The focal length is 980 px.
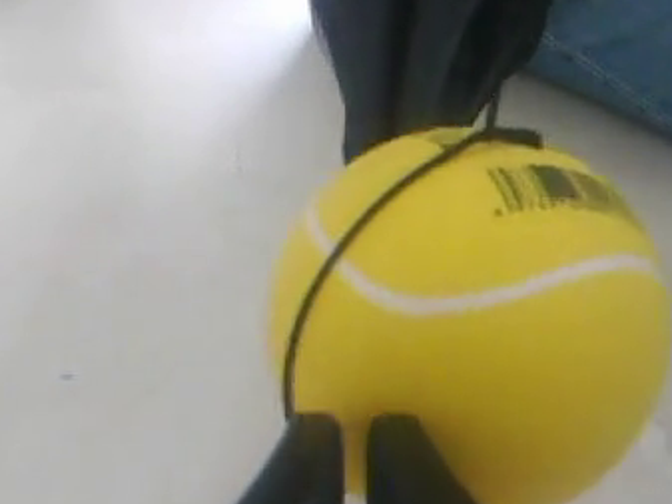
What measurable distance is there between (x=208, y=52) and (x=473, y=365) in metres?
0.548

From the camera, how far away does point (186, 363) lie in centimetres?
40.6

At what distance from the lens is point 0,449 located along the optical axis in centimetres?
36.3

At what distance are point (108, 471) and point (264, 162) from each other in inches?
8.92

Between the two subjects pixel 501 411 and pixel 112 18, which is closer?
pixel 501 411

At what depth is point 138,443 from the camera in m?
0.369

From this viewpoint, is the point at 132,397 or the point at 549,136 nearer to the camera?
the point at 132,397

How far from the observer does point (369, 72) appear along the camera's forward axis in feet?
0.561

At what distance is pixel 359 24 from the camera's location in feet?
0.567

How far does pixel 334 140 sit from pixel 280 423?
0.740ft

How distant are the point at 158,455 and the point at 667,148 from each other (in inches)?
14.45

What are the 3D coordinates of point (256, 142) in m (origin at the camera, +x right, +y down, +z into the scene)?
(-0.045, -0.062, 0.556)

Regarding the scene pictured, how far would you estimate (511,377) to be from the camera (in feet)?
0.424

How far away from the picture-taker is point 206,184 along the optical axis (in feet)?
1.696

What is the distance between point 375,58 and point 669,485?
0.862ft

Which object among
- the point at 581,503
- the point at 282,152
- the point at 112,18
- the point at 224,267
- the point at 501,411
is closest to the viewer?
the point at 501,411

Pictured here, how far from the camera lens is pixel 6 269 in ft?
1.471

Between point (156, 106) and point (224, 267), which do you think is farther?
point (156, 106)

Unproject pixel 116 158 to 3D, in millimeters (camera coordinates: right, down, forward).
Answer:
(-118, -50, 532)

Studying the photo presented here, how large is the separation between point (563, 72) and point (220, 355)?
0.315 metres

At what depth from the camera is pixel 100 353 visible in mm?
408

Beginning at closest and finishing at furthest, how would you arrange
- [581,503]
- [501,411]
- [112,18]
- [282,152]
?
[501,411] → [581,503] → [282,152] → [112,18]

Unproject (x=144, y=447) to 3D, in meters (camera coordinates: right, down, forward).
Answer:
(-0.071, 0.073, 0.367)
